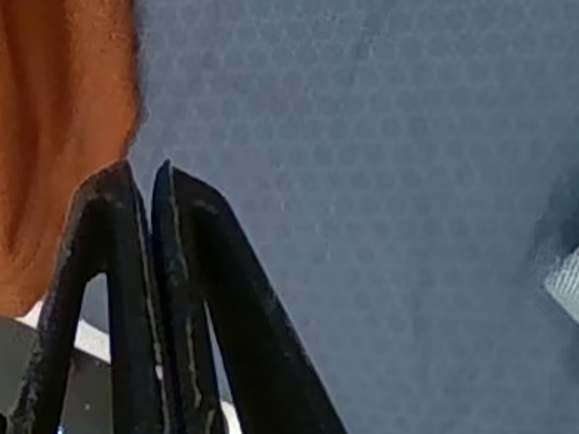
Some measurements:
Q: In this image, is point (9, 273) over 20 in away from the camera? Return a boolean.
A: False
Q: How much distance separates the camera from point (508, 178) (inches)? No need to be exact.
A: 12 in
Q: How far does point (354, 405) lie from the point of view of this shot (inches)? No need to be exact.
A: 13 in
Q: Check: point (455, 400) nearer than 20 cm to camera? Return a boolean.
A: False
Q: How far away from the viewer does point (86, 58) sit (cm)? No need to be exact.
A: 30 cm
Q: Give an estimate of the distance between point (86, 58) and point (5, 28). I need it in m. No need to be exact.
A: 0.03 m
